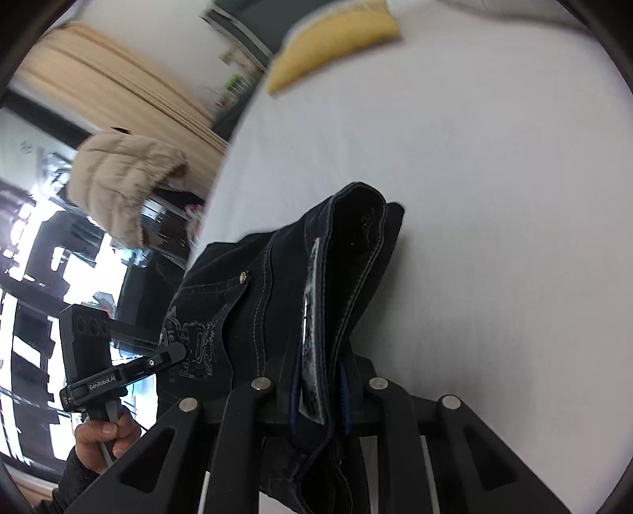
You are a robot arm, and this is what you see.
distance camera the spot at pixel (186, 411) about 0.061 m
The spot at pixel (412, 342) and the spot at pixel (166, 217): which of them is farther from the lens? the spot at pixel (166, 217)
What's the depth of the spot at pixel (226, 142) in this frame? about 1.431 m
Can you tell me which is farther away, the spot at pixel (516, 301) or the spot at pixel (175, 188)? the spot at pixel (175, 188)
